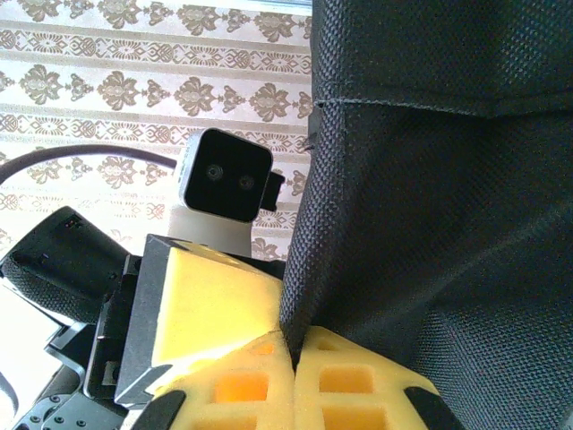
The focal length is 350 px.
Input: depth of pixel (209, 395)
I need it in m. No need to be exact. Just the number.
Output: 0.06
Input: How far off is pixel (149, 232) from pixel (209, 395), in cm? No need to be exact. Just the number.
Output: 64
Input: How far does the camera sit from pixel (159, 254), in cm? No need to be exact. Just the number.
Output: 11
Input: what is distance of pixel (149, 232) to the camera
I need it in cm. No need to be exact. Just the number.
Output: 65
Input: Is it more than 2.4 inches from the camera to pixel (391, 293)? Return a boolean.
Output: true
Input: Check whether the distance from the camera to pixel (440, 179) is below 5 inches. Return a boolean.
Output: true
